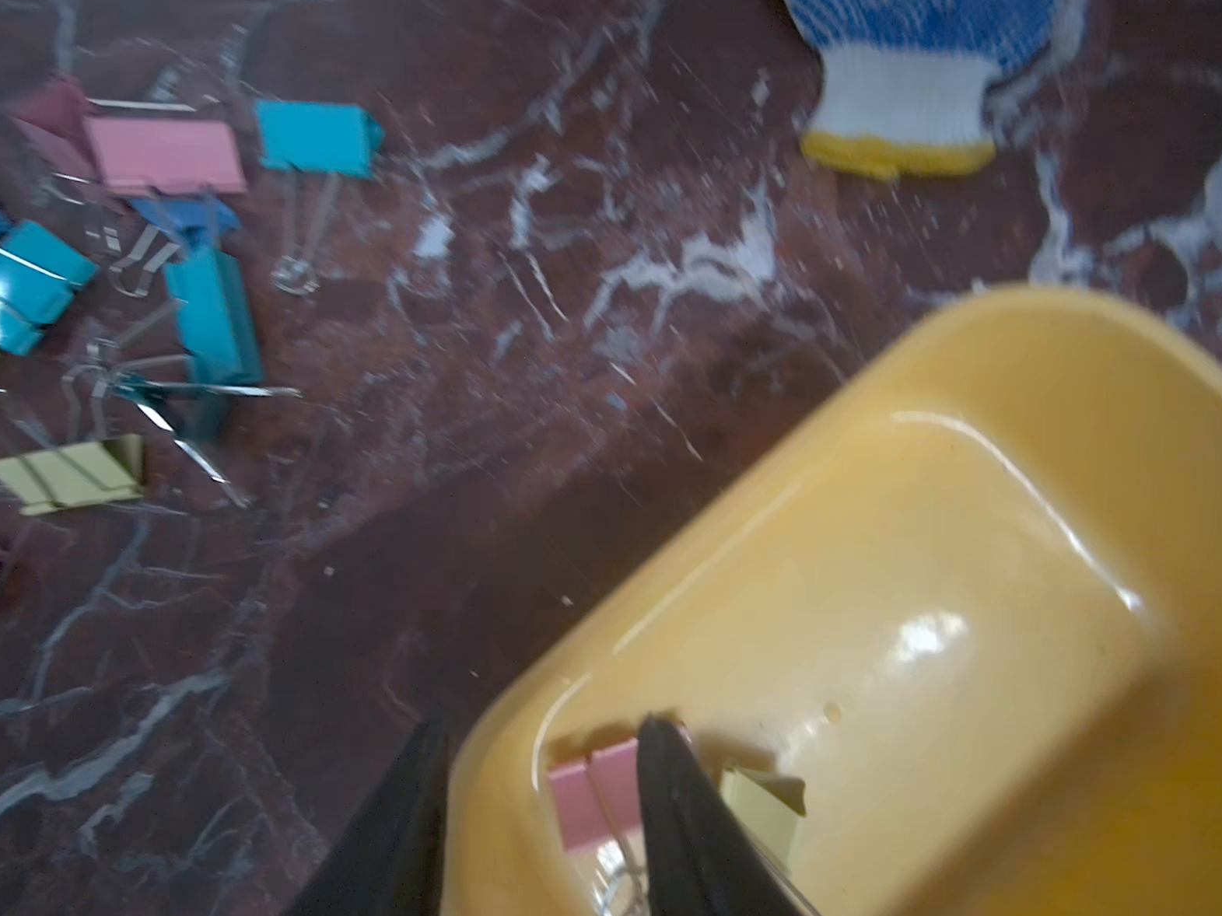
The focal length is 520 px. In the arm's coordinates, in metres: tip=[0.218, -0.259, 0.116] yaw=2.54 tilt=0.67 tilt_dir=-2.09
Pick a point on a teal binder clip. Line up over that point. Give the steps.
Teal binder clip: at (26, 281)
Going straight down, the gripper lands at: (559, 649)
Offset right in the image ≈ -0.232 m
Offset up in the image ≈ 0.146 m
Image right, in the arm's axes = (cos(yaw), sin(yaw)) = (cos(2.54), sin(2.54)) = (-0.824, 0.566)
Image up, in the arm's axes = (-sin(yaw), cos(yaw)) = (-0.566, -0.824)
Move = offset right · image right + offset up · image up = -0.232 · (-0.824, 0.566) + 0.146 · (-0.566, -0.824) = (0.109, -0.252) m
Target = tip + move = (0.218, -0.259) + (0.109, -0.252) = (0.327, -0.511) m
Distance to move = √(0.109² + (-0.252)²) = 0.275 m
Lined up already (within 0.02 m)? 0.275 ≥ 0.02, so no
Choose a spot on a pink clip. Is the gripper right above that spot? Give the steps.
Pink clip: at (176, 157)
Going straight down, the gripper lands at: (559, 649)
Offset right in the image ≈ -0.160 m
Offset up in the image ≈ 0.191 m
Image right, in the arm's axes = (cos(yaw), sin(yaw)) = (cos(2.54), sin(2.54)) = (-0.824, 0.566)
Image up, in the arm's axes = (-sin(yaw), cos(yaw)) = (-0.566, -0.824)
Move = offset right · image right + offset up · image up = -0.160 · (-0.824, 0.566) + 0.191 · (-0.566, -0.824) = (0.024, -0.248) m
Target = tip + move = (0.218, -0.259) + (0.024, -0.248) = (0.242, -0.507) m
Distance to move = √(0.024² + (-0.248)²) = 0.249 m
Lined up (within 0.02 m)? 0.249 ≥ 0.02, so no
